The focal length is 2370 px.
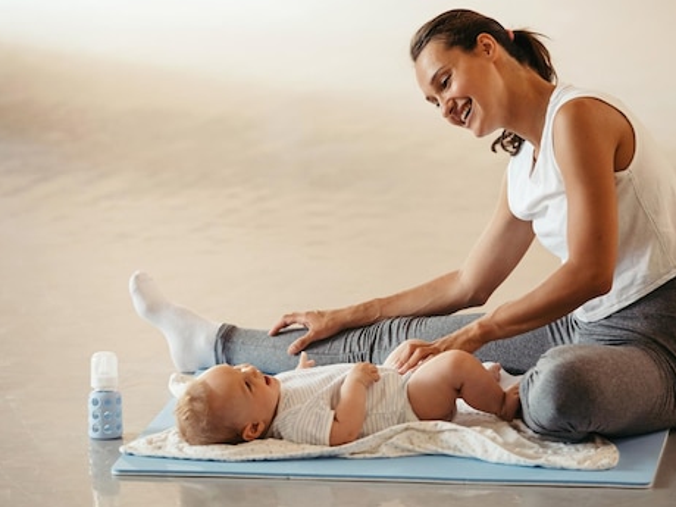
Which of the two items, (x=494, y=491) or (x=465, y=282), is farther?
(x=465, y=282)

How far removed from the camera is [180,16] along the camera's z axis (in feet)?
44.7

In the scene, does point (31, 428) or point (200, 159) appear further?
point (200, 159)

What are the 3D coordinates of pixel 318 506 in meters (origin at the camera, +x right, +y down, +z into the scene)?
(-0.03, 0.44, 4.15)

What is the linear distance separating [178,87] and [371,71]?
1.08 meters

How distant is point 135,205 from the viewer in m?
7.94

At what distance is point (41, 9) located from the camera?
13744 millimetres

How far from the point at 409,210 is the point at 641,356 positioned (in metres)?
3.29

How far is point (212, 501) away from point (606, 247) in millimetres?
902

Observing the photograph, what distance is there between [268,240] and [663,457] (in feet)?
9.56

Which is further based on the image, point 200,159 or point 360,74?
point 360,74

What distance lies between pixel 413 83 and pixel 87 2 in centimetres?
369

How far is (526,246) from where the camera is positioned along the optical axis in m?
5.25

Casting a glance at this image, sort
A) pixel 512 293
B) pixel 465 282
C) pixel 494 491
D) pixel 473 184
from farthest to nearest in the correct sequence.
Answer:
pixel 473 184, pixel 512 293, pixel 465 282, pixel 494 491

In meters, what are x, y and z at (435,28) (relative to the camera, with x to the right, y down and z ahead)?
(0.19, -0.44, 4.60)

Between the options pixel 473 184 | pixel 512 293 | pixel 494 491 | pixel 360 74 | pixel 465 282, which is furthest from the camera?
pixel 360 74

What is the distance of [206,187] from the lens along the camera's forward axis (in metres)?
8.28

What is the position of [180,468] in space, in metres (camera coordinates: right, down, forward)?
(-0.29, 0.40, 4.40)

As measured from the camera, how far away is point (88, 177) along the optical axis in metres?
8.49

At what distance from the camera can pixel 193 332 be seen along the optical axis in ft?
18.0

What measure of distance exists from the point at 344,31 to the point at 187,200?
5.19m

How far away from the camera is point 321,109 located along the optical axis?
400 inches

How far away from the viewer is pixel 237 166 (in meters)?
8.74
